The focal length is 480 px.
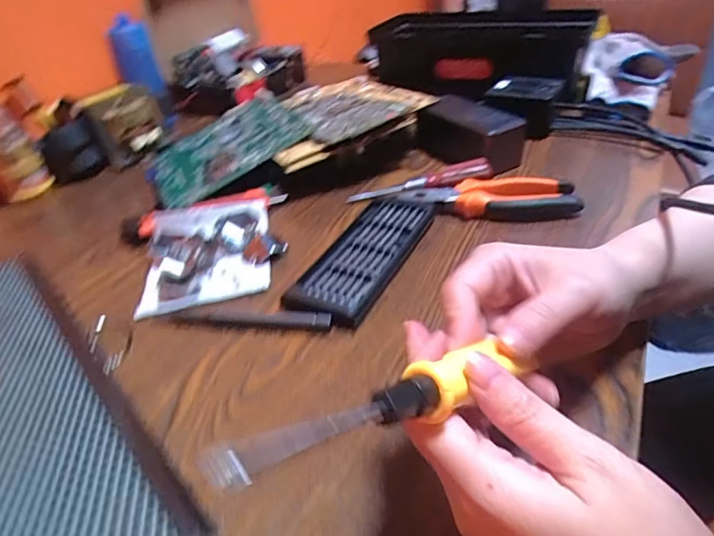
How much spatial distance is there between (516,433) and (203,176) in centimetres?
43.8

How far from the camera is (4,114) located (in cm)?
51.6

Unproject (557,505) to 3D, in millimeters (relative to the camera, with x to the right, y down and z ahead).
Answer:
(59, 70, 141)

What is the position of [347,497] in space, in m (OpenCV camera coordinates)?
(-0.005, 0.114, 0.239)

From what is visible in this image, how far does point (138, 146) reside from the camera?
59.6 centimetres

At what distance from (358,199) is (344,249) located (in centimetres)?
9.8

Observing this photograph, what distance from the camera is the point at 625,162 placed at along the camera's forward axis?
492 millimetres

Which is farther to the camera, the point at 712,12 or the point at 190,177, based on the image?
the point at 712,12

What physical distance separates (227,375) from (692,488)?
0.403 metres

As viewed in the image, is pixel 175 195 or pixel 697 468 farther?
pixel 175 195

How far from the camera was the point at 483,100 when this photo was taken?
1.742 ft

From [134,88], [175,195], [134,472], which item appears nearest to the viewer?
[134,472]

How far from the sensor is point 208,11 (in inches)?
31.61

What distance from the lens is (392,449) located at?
258mm

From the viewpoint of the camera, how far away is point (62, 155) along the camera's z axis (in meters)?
0.567

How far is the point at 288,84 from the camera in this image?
0.728 metres

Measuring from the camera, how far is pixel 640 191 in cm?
43.6

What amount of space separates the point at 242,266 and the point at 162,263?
0.064m

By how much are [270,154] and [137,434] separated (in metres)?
0.377

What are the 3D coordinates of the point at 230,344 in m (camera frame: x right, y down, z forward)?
(-0.089, 0.053, 0.337)

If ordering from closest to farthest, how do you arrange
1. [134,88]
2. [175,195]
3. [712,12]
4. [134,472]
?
[134,472], [175,195], [134,88], [712,12]

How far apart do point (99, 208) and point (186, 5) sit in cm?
41.2

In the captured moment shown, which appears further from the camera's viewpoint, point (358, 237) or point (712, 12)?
point (712, 12)
